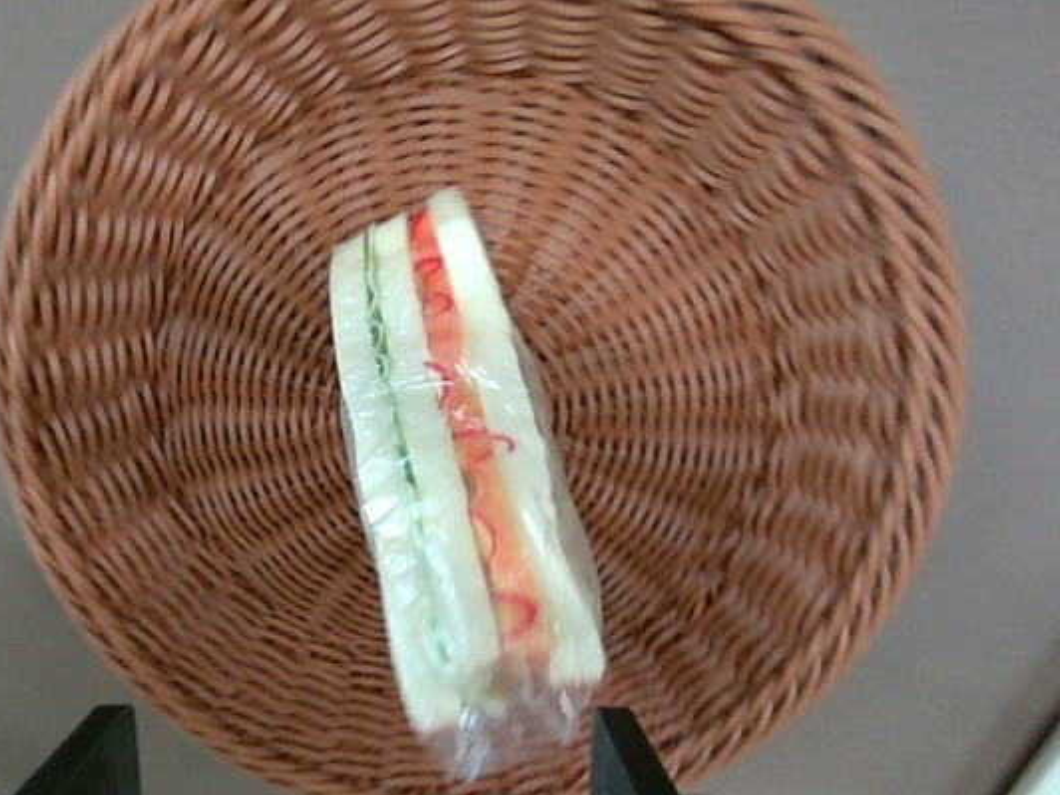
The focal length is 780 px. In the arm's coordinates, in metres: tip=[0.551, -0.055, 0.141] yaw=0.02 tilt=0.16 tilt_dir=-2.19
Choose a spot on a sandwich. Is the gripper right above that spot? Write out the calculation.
Sandwich: pixel (453, 481)
Going straight down, the gripper lands at: (384, 665)
Offset right in the image ≈ 0.015 m
Offset up in the image ≈ 0.040 m
Image right, in the arm's axes = (cos(yaw), sin(yaw)) = (cos(0.02), sin(0.02)) = (1.000, 0.020)
Image up, in the arm's axes = (-sin(yaw), cos(yaw)) = (-0.020, 1.000)
Move = offset right × image right + offset up × image up = 0.015 × (1.000, 0.020) + 0.040 × (-0.020, 1.000) = (0.014, 0.040) m
New position = tip + move = (0.551, -0.055) + (0.014, 0.040) = (0.565, -0.015) m
Distance to move = √(0.014² + 0.040²) = 0.042 m
Lined up (within 0.02 m)? 0.042 ≥ 0.02, so no
